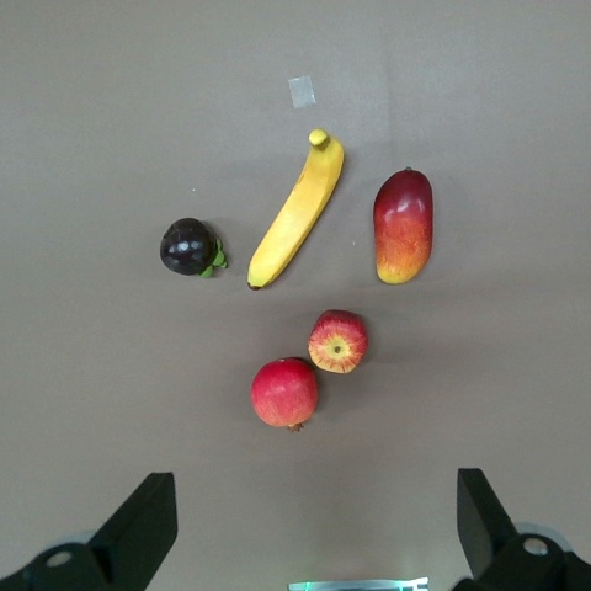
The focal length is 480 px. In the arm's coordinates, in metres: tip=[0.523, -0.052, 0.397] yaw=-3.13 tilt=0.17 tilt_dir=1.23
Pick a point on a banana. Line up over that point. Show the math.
Banana: pixel (319, 175)
Where the gripper would land: (361, 266)
Offset right in the picture ≈ -0.041 m
Offset up in the picture ≈ 0.104 m
Picture right, in the arm's axes = (cos(yaw), sin(yaw)) = (cos(-3.13), sin(-3.13)) = (-1.000, -0.012)
Picture up, in the arm's axes = (-sin(yaw), cos(yaw)) = (0.012, -1.000)
Move = offset right × picture right + offset up × picture up = -0.041 × (-1.000, -0.012) + 0.104 × (0.012, -1.000) = (0.042, -0.104) m
Target = tip + move = (0.523, -0.052) + (0.042, -0.104) = (0.565, -0.156) m
Distance to move = √(0.042² + (-0.104)²) = 0.112 m
Lined up before moving (within 0.02 m)? 0.112 ≥ 0.02, so no
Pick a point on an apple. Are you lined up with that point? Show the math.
Apple: pixel (339, 335)
Where the gripper would land: (361, 266)
Offset right in the picture ≈ -0.023 m
Offset up in the picture ≈ -0.063 m
Picture right, in the arm's axes = (cos(yaw), sin(yaw)) = (cos(-3.13), sin(-3.13)) = (-1.000, -0.012)
Picture up, in the arm's axes = (-sin(yaw), cos(yaw)) = (0.012, -1.000)
Move = offset right × picture right + offset up × picture up = -0.023 × (-1.000, -0.012) + (-0.063) × (0.012, -1.000) = (0.022, 0.063) m
Target = tip + move = (0.523, -0.052) + (0.022, 0.063) = (0.545, 0.011) m
Distance to move = √(0.022² + 0.063²) = 0.067 m
Lined up (within 0.02 m)? 0.067 ≥ 0.02, so no
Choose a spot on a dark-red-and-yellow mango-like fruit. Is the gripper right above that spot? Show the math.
Dark-red-and-yellow mango-like fruit: pixel (404, 197)
Where the gripper would land: (361, 266)
Offset right in the picture ≈ 0.047 m
Offset up in the picture ≈ 0.081 m
Picture right, in the arm's axes = (cos(yaw), sin(yaw)) = (cos(-3.13), sin(-3.13)) = (-1.000, -0.012)
Picture up, in the arm's axes = (-sin(yaw), cos(yaw)) = (0.012, -1.000)
Move = offset right × picture right + offset up × picture up = 0.047 × (-1.000, -0.012) + 0.081 × (0.012, -1.000) = (-0.046, -0.082) m
Target = tip + move = (0.523, -0.052) + (-0.046, -0.082) = (0.477, -0.134) m
Distance to move = √((-0.046)² + (-0.082)²) = 0.094 m
Lined up (within 0.02 m)? 0.094 ≥ 0.02, so no
